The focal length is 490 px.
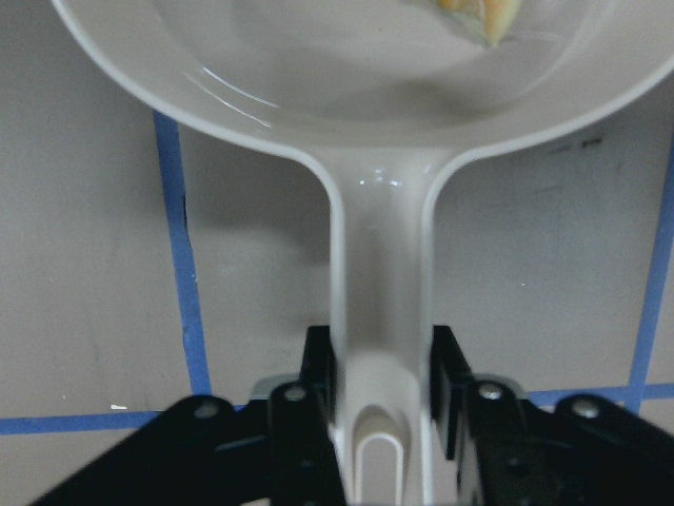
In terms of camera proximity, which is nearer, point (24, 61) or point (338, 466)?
point (338, 466)

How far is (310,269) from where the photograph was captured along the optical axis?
23.8cm

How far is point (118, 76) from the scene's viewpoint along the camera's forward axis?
0.144 meters

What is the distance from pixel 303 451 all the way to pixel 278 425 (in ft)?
0.034

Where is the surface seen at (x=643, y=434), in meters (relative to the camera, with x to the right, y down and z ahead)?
(0.059, 0.035, 0.094)

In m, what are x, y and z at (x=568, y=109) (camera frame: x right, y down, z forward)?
(0.072, -0.045, 0.154)

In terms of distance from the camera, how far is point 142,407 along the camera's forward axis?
9.72 inches

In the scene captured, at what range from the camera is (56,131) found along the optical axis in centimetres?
21.7

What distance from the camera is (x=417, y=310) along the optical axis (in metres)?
0.145

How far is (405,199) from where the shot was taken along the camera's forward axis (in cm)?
14.7

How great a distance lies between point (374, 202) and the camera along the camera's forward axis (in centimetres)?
14.8

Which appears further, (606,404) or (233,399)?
(233,399)

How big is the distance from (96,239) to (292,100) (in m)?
0.117

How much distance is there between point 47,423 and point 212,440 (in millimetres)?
199

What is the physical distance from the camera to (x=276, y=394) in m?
0.108

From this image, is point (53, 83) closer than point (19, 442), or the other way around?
point (53, 83)

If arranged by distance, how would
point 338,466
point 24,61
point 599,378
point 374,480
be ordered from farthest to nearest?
1. point 599,378
2. point 24,61
3. point 374,480
4. point 338,466

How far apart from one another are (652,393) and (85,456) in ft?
0.995

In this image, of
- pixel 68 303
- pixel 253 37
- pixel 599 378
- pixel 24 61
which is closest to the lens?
pixel 253 37

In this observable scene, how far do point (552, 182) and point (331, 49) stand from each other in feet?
0.412

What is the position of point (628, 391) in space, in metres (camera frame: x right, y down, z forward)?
(0.155, 0.076, 0.263)

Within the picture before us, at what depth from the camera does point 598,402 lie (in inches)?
4.06

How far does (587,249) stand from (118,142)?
231mm
